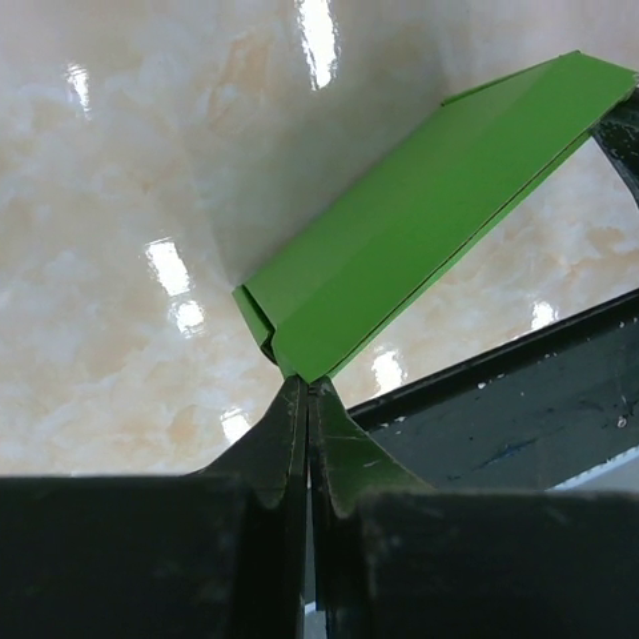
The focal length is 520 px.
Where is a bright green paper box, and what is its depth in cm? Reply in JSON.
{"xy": [420, 209], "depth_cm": 15.4}
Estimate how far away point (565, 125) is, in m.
0.147
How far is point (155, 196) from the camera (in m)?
0.208
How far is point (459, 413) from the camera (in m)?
0.314
